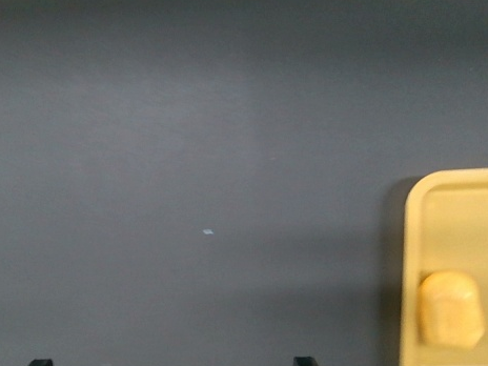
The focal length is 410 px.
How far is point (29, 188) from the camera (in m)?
0.51
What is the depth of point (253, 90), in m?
0.46
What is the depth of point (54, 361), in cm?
54.7
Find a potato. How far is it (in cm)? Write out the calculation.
Location: (450, 308)
Edges: (450, 347), (453, 272)
Size in the image = √((453 - 450)² + (347 - 272)²) = 75 px
Physical size ≈ 8.3 cm
Depth = focal length · physical size / size in the image = 410 · 8.3 / 75 = 45.4 cm
